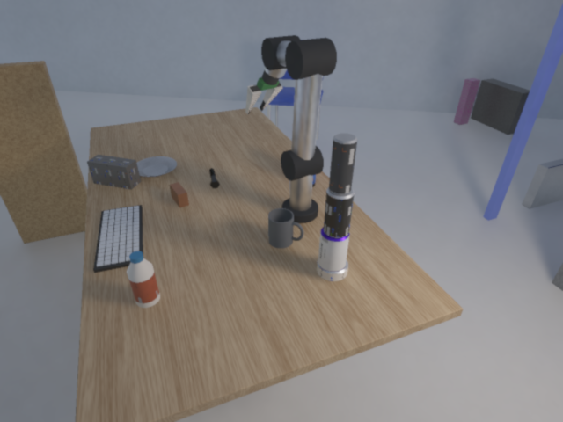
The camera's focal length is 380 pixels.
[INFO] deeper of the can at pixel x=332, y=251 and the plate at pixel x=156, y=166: the plate
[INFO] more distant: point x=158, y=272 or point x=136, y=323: point x=158, y=272
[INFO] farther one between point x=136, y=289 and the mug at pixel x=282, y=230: the mug at pixel x=282, y=230
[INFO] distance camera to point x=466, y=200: 2662 mm
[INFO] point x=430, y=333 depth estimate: 1721 mm
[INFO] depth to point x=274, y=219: 1152 mm
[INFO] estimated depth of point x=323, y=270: 1009 mm
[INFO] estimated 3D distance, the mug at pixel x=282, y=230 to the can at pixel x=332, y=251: 193 mm
